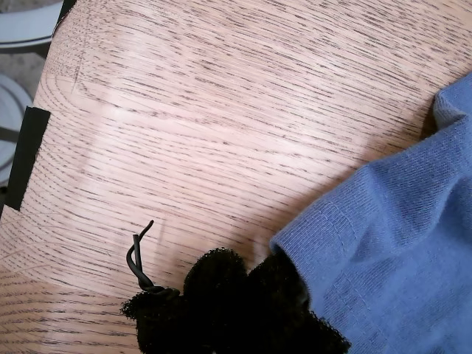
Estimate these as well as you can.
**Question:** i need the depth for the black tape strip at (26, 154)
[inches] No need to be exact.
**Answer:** Roughly 3 inches

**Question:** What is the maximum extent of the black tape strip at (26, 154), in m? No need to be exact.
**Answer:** Roughly 0.03 meters

